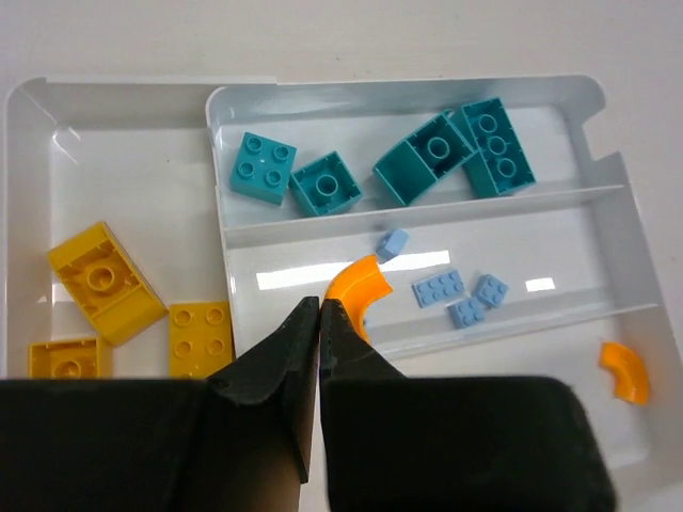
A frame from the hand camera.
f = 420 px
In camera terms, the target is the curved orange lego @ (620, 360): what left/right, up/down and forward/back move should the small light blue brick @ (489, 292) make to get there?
0.094 m right, 0.046 m down, 0.015 m forward

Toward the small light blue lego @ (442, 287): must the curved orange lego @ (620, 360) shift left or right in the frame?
left

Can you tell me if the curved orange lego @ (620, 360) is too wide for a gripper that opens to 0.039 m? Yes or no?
no

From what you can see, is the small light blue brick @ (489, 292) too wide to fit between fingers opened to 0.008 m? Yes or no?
yes

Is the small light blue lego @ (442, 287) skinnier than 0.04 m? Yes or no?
yes

